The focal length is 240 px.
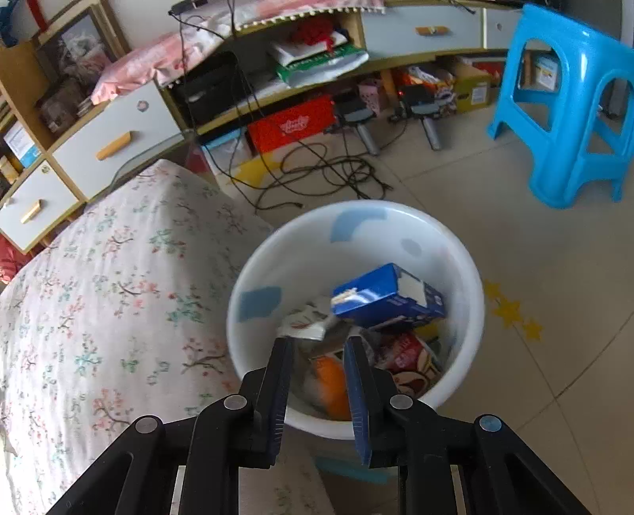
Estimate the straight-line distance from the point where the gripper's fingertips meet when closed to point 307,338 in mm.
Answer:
73

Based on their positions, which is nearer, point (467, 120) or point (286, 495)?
point (286, 495)

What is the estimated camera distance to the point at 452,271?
19.3 cm

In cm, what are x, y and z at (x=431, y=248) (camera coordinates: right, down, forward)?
(9.4, -1.4, 21.4)

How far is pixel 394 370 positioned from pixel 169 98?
27.59 inches

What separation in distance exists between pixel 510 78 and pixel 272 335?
2.604 feet

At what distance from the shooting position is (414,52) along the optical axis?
58.7cm

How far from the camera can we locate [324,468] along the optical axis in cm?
23.7

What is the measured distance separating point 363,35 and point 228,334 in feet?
2.479

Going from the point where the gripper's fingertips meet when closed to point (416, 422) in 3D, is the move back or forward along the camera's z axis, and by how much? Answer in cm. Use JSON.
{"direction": "back", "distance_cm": 6.5}

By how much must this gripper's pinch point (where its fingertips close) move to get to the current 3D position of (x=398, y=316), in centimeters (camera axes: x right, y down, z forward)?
(6.1, 0.2, 7.5)

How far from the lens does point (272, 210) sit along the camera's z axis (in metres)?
0.655

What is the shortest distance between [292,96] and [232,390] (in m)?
0.753

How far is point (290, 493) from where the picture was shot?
14.0cm

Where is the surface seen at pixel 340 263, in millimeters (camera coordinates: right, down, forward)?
(24, -2, 277)

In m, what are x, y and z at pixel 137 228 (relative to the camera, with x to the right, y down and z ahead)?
(-0.210, -0.044, 0.278)

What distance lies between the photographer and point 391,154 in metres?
0.674

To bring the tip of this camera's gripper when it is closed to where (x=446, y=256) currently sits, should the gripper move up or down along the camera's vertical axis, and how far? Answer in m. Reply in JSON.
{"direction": "up", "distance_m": 0.043}

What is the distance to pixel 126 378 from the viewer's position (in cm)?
18.2

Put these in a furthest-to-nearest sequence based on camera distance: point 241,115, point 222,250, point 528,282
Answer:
point 241,115
point 528,282
point 222,250

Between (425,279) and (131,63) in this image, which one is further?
(131,63)

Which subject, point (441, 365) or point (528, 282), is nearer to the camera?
point (441, 365)

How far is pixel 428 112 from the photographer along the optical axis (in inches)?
23.68

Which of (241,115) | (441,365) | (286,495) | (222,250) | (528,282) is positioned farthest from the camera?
(241,115)

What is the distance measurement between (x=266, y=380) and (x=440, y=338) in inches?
7.72

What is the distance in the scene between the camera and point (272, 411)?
0.072 metres

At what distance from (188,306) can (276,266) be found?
0.083 m
